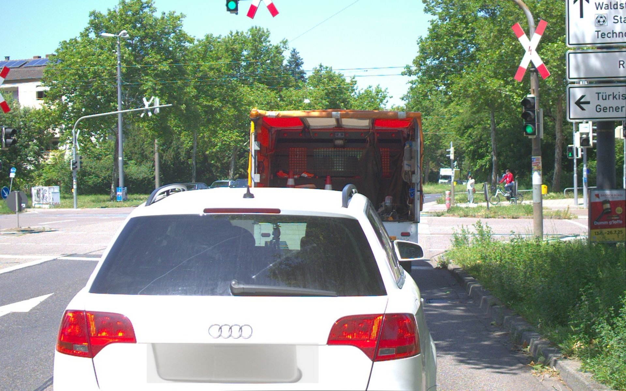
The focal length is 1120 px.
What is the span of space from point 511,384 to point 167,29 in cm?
6941

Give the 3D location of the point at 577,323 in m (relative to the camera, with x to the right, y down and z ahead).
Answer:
(2.35, 1.16, 9.87)

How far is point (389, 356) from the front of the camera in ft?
14.6

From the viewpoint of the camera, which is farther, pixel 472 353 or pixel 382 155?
pixel 382 155

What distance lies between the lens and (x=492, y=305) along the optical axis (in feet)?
42.0

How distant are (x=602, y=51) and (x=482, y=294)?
6297 millimetres

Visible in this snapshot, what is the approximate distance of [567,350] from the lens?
8.91 m

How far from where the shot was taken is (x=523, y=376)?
8469 mm

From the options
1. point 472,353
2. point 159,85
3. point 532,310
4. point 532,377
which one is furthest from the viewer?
point 159,85

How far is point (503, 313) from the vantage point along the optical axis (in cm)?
1169

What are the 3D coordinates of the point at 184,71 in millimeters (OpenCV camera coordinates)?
(-8748, -8278, 77288)

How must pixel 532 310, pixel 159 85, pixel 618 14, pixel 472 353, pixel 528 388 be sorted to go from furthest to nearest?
pixel 159 85, pixel 618 14, pixel 532 310, pixel 472 353, pixel 528 388

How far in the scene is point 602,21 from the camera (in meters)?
18.3

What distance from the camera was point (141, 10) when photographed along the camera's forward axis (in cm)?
7712

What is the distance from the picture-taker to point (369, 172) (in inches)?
612

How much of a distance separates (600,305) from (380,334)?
5.05 meters

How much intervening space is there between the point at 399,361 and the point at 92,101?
71184 millimetres

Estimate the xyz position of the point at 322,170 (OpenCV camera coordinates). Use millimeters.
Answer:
(174, -317, 17274)

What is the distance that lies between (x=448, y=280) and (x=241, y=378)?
478 inches

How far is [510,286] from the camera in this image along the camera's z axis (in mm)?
11738

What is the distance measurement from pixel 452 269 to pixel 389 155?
2.69m

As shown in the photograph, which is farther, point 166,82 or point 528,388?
point 166,82

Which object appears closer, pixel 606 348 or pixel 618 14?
pixel 606 348
